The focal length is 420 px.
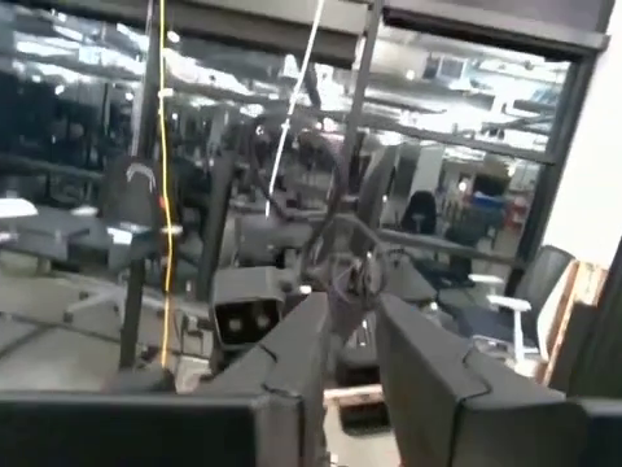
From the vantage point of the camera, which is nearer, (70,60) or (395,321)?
(395,321)

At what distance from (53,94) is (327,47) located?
2257mm

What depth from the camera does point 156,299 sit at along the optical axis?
3.223 metres

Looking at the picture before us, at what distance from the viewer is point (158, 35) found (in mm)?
3131

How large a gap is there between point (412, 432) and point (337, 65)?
3.481 metres

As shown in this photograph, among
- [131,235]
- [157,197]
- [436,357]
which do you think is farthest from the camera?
[157,197]

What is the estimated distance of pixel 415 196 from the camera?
11.424 ft

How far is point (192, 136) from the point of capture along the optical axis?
3.433m

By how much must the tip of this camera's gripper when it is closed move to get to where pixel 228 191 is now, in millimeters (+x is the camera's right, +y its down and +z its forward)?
(-223, -129, 979)

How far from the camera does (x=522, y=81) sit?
3301mm

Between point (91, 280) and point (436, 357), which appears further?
point (91, 280)

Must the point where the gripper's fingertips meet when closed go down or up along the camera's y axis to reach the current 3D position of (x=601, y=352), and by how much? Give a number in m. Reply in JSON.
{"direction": "down", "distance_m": 0.137}

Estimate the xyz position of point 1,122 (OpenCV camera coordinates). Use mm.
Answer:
(-2562, -918, 3450)

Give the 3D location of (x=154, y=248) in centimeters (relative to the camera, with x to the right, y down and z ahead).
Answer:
(-85.2, 8.2, 228.6)

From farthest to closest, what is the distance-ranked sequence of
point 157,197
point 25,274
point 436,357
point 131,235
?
point 25,274
point 157,197
point 131,235
point 436,357

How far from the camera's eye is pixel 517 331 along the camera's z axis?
2.682m

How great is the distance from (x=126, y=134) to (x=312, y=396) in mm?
3823

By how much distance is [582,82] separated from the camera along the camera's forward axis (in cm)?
324.0

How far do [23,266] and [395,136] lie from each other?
3.126 m

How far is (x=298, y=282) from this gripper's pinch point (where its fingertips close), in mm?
186

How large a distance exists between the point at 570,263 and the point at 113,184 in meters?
3.204

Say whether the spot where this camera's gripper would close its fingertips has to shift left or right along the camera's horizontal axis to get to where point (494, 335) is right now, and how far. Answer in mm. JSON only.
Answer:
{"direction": "right", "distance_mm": 1241}

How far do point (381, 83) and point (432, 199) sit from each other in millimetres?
1017

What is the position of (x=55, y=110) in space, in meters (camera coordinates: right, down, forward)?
(-2.112, -1.010, 3.442)

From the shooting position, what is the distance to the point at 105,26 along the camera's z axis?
3304 millimetres

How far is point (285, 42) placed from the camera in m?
3.191

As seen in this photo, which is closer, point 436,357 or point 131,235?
point 436,357
